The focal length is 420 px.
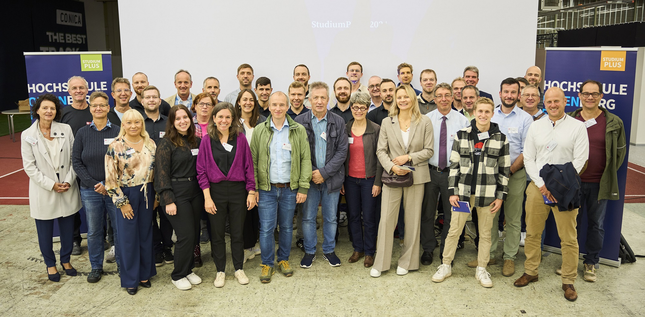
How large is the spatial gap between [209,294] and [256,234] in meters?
0.99

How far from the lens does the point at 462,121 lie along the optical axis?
3.98 metres

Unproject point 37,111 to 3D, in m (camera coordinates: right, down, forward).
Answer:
(-2.50, -0.42, 3.73)

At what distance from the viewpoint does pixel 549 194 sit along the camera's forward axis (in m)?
3.39

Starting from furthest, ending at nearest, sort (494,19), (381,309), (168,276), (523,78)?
(494,19), (523,78), (168,276), (381,309)

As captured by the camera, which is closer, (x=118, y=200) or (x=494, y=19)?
(x=118, y=200)

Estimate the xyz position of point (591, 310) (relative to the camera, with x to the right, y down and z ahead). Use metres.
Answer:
(2.06, 1.17, 3.26)

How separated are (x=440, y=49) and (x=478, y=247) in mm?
2989

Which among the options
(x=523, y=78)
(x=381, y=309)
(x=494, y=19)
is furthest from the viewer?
(x=494, y=19)

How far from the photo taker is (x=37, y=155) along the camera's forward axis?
370cm

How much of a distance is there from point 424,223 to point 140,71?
14.4 feet

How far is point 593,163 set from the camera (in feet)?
12.2

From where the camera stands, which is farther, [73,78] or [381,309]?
[73,78]

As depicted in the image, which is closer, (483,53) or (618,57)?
(618,57)

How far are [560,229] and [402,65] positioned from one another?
2.76 metres

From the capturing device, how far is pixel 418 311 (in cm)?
327

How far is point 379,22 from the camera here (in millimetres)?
5809

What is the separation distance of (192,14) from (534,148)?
4592 mm

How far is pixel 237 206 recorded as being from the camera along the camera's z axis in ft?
12.1

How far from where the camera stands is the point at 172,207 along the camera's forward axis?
3.49m

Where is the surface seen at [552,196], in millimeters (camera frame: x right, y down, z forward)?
(1830, 304, 3387)

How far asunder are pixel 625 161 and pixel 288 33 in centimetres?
418

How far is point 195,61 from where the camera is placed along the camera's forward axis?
5.90 meters
